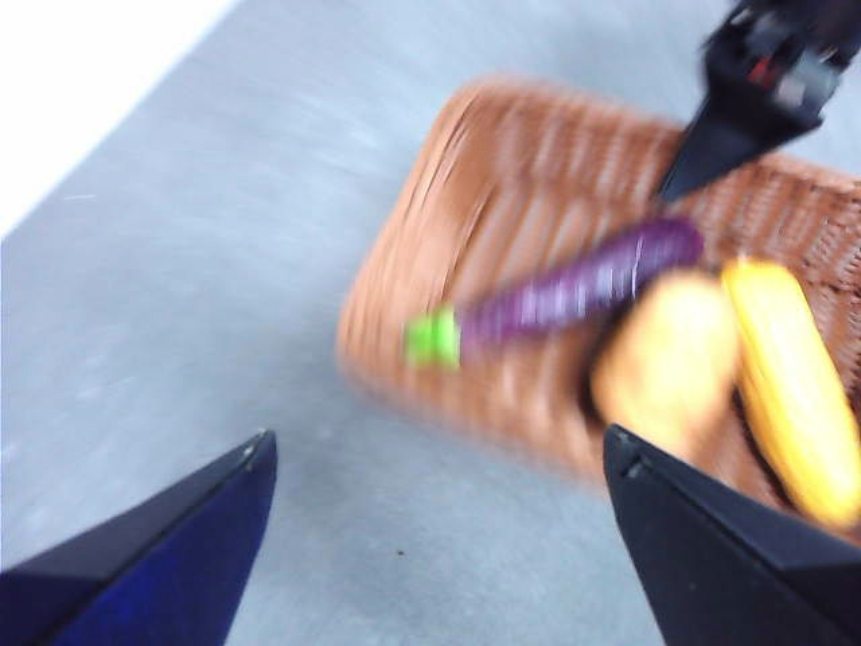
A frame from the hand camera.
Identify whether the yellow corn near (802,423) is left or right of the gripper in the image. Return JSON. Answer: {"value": "right"}
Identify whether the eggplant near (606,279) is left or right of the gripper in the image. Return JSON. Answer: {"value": "right"}
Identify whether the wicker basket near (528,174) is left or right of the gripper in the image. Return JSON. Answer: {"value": "right"}
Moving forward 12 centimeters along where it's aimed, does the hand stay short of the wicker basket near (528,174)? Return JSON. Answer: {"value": true}
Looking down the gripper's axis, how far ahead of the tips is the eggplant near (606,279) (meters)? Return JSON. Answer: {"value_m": 0.218}
